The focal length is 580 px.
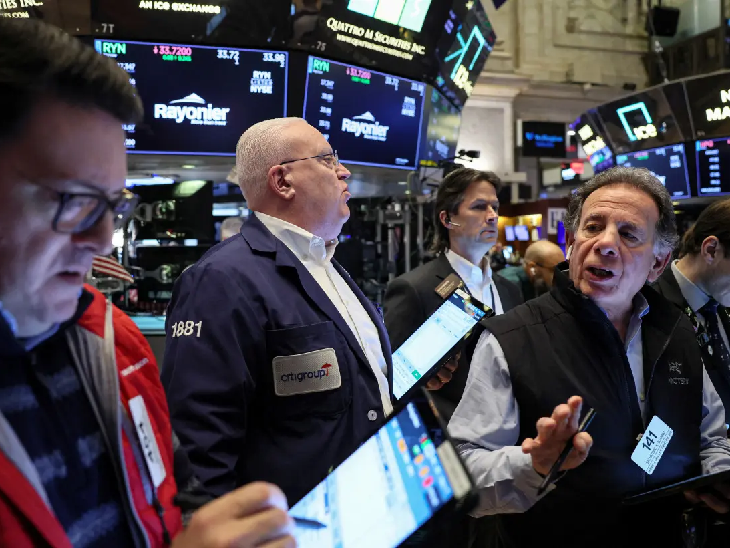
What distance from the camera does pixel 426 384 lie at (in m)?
2.14

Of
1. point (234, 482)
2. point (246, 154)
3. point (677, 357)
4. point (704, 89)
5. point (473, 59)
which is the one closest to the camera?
point (234, 482)

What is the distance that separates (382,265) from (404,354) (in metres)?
3.29

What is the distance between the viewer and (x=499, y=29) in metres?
13.2

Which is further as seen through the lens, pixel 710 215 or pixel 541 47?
pixel 541 47

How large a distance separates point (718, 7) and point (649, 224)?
13925mm

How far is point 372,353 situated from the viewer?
5.80 feet

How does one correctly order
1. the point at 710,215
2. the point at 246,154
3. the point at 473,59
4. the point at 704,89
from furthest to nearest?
the point at 704,89 → the point at 473,59 → the point at 710,215 → the point at 246,154

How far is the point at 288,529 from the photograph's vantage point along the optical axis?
0.76 m

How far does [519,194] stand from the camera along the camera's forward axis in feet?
44.3

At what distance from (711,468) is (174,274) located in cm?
362

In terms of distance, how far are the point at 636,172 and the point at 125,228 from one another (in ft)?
11.5

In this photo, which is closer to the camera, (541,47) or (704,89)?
(704,89)

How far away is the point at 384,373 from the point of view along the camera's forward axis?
1830mm

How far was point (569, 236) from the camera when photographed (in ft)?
6.68

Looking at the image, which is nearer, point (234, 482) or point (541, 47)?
point (234, 482)

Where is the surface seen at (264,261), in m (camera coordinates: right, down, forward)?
(-0.29, -0.04, 1.71)

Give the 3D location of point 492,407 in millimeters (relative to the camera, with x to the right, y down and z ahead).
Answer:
(346, 363, 1585)

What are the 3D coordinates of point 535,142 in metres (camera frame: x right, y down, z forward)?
(3.85, -2.98, 13.22)

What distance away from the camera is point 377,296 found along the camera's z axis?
18.4ft

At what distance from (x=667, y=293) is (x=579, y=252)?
3.04 ft

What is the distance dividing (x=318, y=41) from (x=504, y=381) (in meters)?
3.55

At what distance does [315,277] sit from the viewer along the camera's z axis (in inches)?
71.9
